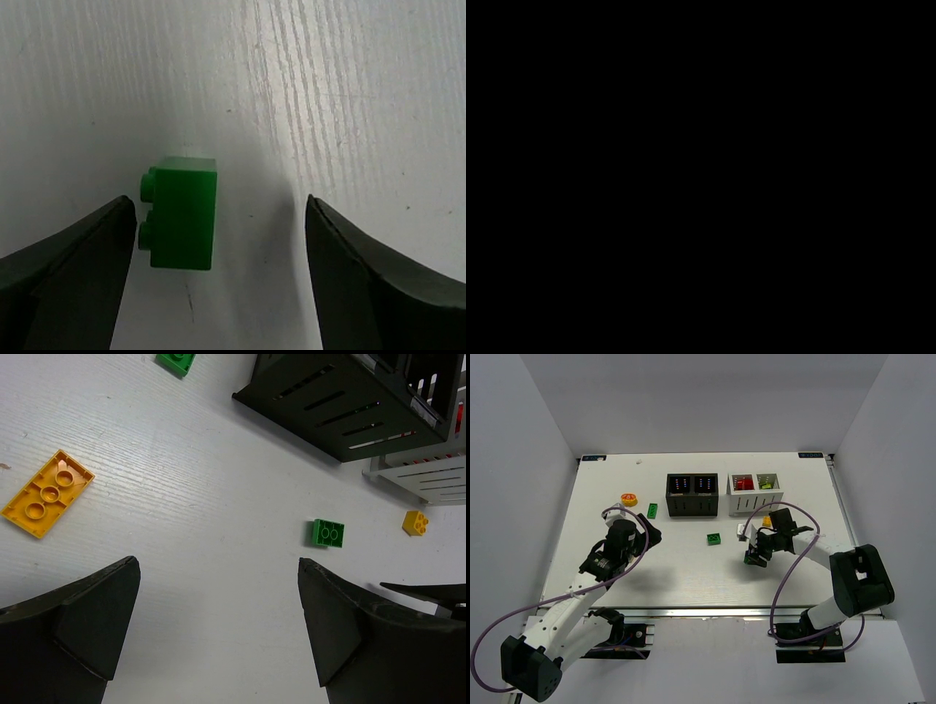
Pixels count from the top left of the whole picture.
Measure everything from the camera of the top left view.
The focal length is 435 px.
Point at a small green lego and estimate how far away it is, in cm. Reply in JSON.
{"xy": [181, 212], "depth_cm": 13.5}
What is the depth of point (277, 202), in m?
0.167
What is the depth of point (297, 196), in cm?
16.7
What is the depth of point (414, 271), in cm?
8.7
